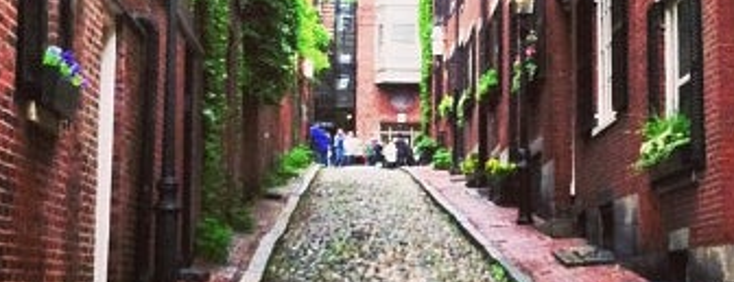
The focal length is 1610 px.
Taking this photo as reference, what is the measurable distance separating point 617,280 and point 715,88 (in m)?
3.41

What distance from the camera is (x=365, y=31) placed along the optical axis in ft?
226

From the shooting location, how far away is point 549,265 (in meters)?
18.0

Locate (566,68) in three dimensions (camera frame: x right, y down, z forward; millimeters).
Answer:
(2765, -997, 22253)

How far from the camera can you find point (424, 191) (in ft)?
106

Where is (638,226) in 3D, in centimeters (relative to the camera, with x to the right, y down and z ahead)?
(277, 87, 1639)

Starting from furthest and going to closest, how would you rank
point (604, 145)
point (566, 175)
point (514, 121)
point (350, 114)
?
point (350, 114)
point (514, 121)
point (566, 175)
point (604, 145)

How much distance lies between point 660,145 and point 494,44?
15.9 m

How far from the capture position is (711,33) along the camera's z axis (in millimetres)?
13604

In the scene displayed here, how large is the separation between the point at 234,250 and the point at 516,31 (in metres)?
7.66

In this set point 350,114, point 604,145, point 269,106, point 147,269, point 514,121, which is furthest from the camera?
point 350,114

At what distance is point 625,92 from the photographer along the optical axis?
56.6ft

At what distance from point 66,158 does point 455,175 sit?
26475mm

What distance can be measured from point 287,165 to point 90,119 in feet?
80.6

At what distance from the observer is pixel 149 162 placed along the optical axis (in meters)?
15.2

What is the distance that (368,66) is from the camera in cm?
6837

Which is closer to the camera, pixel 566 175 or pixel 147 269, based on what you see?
pixel 147 269

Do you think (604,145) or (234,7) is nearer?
(604,145)

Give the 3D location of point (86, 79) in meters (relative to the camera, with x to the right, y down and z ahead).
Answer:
(-2.02, -0.44, 11.71)

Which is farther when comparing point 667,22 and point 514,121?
point 514,121

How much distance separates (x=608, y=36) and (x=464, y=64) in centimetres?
1867

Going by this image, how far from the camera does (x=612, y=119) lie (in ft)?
59.9

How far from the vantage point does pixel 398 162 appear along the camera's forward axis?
49.5 m
